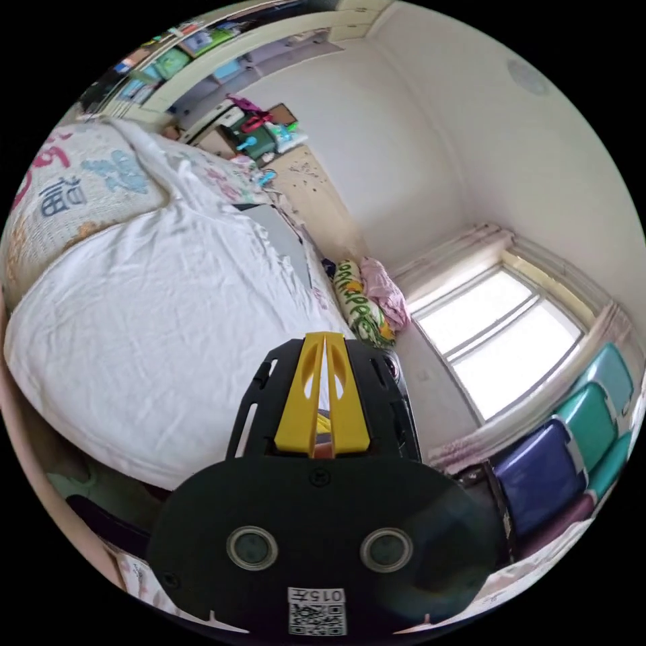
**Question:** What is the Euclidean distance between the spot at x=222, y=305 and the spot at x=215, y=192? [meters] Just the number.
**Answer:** 0.67

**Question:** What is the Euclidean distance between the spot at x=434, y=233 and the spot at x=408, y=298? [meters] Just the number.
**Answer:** 1.63

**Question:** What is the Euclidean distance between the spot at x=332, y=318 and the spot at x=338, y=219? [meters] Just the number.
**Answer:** 2.03

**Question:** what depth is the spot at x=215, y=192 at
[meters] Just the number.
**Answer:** 0.62

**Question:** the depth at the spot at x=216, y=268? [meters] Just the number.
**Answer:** 0.40

